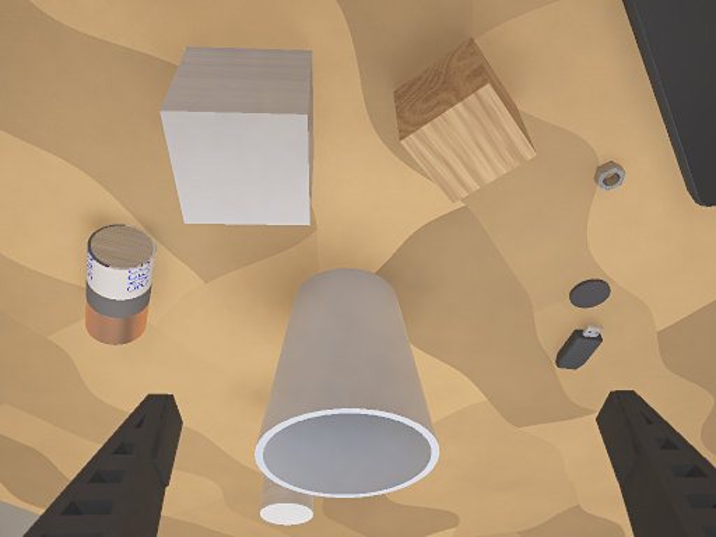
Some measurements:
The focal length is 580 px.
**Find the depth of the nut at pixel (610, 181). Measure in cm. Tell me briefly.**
The camera is separated from the nut at pixel (610, 181) by 23.1cm.

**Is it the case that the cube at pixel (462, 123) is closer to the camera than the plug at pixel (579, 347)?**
Yes

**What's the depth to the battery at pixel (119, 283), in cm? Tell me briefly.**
The battery at pixel (119, 283) sits 23.2cm from the camera.

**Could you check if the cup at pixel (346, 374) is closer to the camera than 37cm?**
Yes

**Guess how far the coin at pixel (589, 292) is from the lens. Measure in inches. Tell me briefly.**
In camera coordinates, the coin at pixel (589, 292) has a depth of 10.9in.

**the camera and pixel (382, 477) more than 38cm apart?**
No

